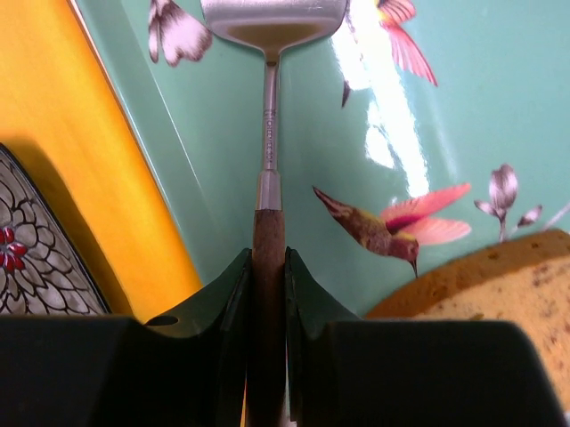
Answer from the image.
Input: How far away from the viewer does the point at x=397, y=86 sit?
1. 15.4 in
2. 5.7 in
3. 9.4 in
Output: 2
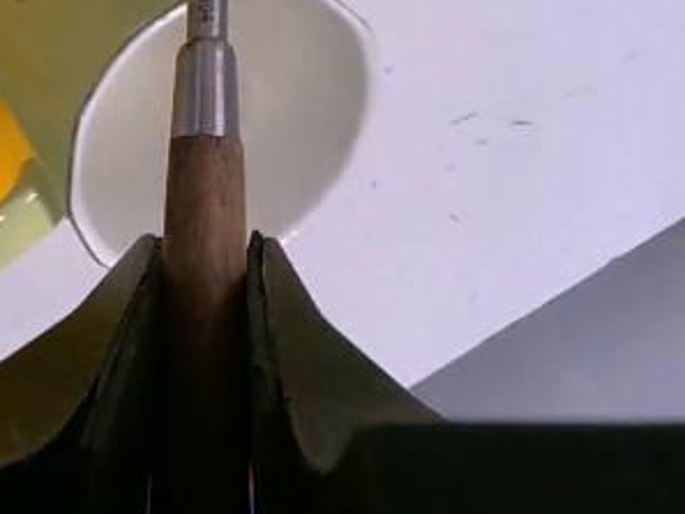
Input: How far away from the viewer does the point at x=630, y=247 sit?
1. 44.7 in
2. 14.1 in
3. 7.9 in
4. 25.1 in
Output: 4
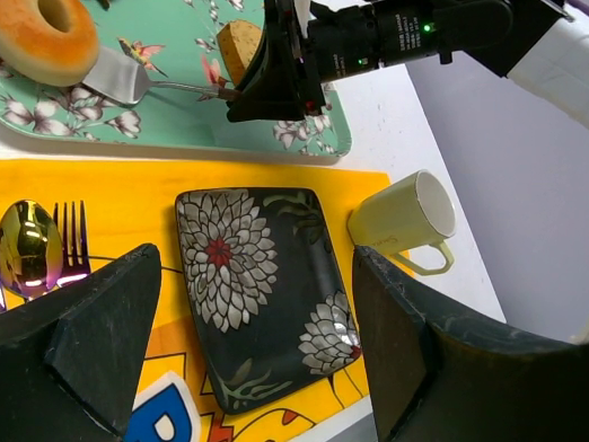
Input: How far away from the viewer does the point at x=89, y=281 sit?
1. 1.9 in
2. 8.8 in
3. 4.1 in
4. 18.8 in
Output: 3
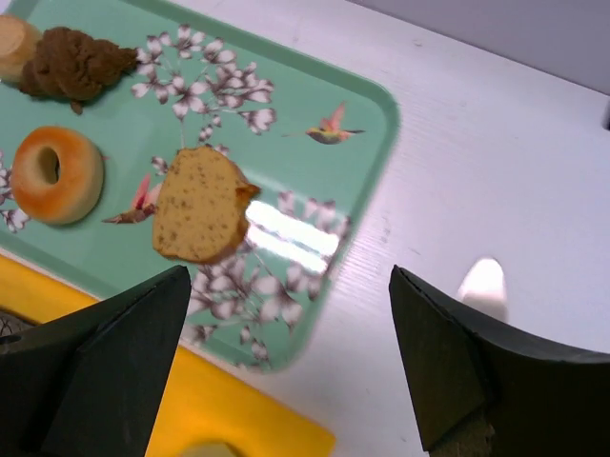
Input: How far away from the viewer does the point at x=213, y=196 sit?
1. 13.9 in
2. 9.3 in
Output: 1
